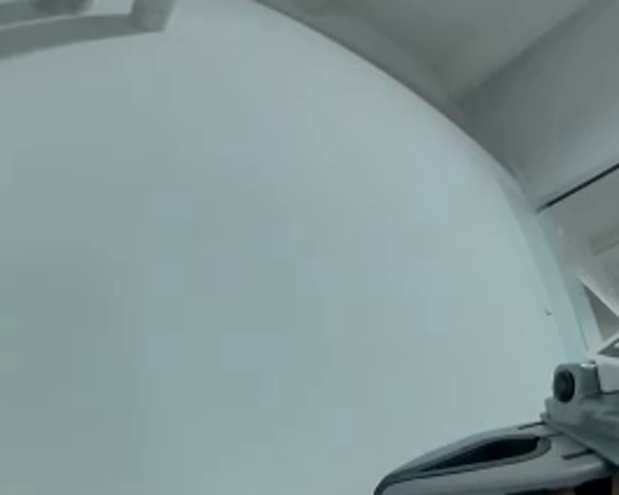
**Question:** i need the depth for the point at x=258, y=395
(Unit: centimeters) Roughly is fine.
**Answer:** It's about 46 cm away.

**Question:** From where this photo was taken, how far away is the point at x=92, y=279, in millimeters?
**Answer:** 408 mm from the camera.

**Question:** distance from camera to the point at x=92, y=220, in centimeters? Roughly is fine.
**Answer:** 45 cm, roughly.

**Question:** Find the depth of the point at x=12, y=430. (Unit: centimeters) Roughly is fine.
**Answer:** Roughly 26 cm from the viewpoint.

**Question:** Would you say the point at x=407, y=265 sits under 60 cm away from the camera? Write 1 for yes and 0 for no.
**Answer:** 0

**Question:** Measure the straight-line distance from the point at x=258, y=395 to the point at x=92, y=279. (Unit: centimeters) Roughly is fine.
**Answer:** approx 28 cm

